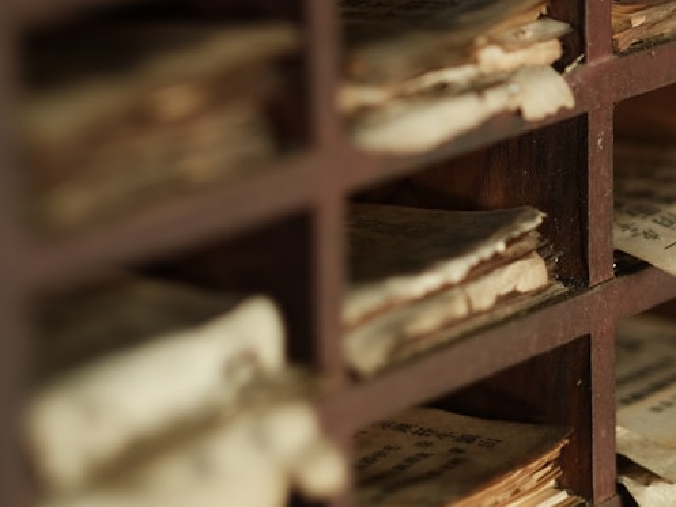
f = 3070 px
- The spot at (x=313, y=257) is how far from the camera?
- It's 154.4 centimetres away.
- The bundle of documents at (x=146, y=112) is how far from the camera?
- It's 145.1 centimetres away.
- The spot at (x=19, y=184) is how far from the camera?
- It's 139.0 centimetres away.
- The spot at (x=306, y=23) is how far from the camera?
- It's 151.0 centimetres away.
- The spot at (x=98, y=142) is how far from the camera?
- It's 144.1 centimetres away.
